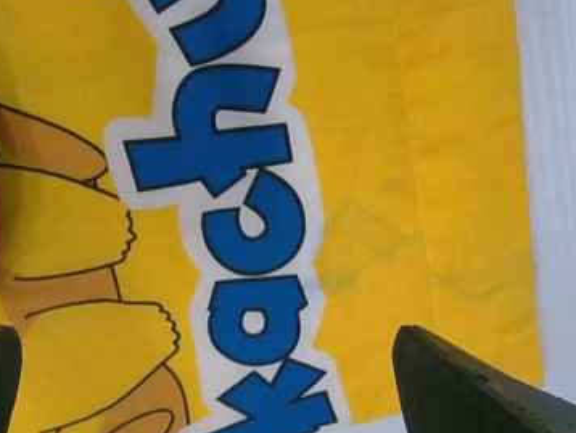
From the viewpoint of this photo, the spot at pixel [148, 338] is two hundred eighty-four millimetres away.
Weighing the spot at pixel [269, 387] against the spot at pixel [0, 12] for camera distance, the nearer is the spot at pixel [0, 12].
The camera sees the spot at pixel [168, 380] at a depth of two hundred ninety-three millimetres.
